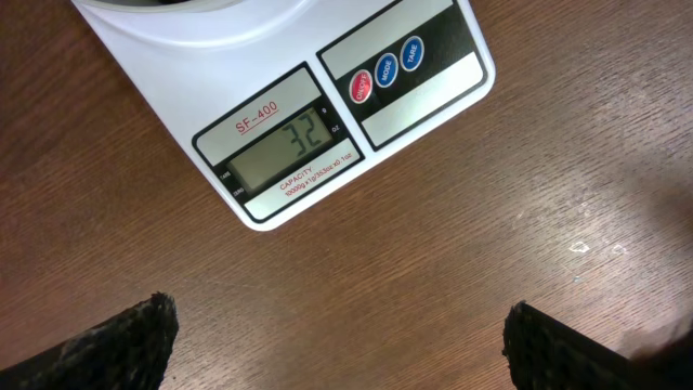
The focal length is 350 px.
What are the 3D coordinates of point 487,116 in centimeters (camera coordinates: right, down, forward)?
(7.9, -4.5, 19.7)

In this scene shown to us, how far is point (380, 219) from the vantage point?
0.684 ft

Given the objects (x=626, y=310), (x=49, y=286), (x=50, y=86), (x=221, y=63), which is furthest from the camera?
(x=626, y=310)

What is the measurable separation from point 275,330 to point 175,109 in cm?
14.3

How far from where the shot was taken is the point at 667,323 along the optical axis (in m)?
0.237

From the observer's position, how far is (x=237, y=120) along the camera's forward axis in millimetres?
170

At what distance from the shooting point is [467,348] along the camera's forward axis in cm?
23.4

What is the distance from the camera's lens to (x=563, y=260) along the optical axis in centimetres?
22.1

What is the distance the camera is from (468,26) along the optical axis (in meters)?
0.167

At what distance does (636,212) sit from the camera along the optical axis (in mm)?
215

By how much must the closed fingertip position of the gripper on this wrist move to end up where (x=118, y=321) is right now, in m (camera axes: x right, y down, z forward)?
(-0.050, -0.006, -0.018)

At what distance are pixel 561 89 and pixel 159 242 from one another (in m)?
0.246

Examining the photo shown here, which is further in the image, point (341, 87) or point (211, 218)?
point (211, 218)

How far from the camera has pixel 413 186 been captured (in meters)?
0.205

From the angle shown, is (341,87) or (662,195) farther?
(662,195)

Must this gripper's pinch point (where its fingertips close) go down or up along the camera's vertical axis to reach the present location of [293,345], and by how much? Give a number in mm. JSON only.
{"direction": "down", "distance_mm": 63}

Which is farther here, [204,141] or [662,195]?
[662,195]

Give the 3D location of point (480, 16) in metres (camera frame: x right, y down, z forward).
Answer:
(0.070, -0.094, 0.184)

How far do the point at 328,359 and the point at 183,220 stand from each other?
12.7 cm

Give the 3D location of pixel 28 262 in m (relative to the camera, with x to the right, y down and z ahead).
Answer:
(-0.187, 0.039, 0.205)

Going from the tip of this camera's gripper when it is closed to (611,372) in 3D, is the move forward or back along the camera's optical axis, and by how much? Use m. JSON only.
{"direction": "back", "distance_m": 0.033}

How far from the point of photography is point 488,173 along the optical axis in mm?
205

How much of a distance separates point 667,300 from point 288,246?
0.253m

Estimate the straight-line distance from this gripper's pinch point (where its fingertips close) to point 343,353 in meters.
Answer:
0.152

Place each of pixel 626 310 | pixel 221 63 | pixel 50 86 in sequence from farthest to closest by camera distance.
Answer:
pixel 626 310, pixel 50 86, pixel 221 63

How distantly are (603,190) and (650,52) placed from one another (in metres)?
0.079

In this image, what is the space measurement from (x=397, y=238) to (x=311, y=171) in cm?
6.9
